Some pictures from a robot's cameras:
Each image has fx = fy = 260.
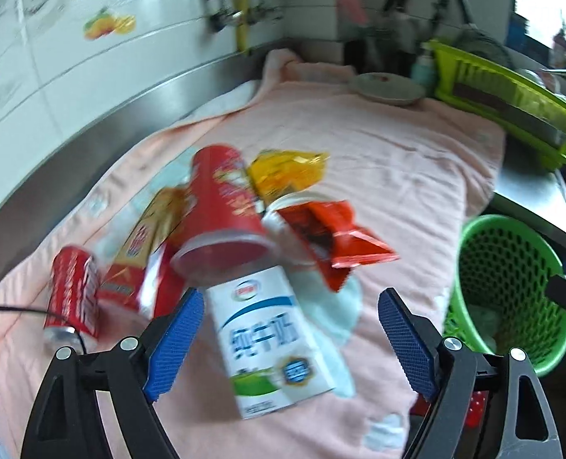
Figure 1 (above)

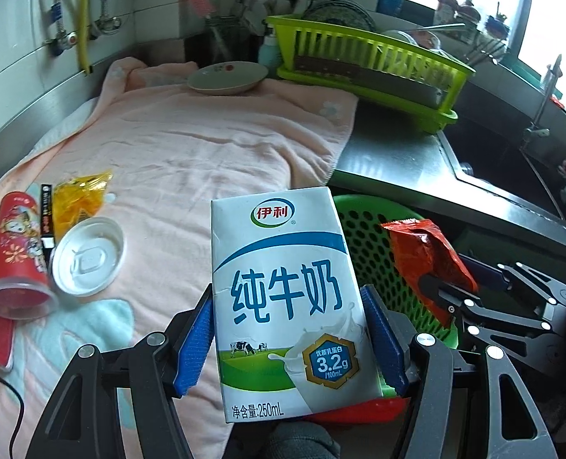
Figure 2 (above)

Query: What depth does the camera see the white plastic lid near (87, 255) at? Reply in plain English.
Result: I'd estimate 21.7 cm.
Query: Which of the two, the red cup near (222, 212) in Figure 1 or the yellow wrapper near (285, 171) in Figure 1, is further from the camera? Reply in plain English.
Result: My answer is the yellow wrapper.
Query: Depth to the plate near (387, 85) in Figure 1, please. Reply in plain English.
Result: 53.2 cm, roughly.
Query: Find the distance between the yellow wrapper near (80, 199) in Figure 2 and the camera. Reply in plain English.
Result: Estimated at 21.6 cm.
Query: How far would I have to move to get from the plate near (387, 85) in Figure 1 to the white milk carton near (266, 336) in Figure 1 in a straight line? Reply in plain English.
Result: Just about 63.1 cm.
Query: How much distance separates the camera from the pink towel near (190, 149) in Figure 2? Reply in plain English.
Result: 33.7 cm from the camera.
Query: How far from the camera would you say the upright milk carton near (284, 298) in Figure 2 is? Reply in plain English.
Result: Depth: 10.2 cm.
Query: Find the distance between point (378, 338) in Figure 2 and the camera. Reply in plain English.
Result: The depth is 8.5 cm.
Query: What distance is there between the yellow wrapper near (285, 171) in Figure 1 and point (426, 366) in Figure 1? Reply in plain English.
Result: Just about 24.9 cm.
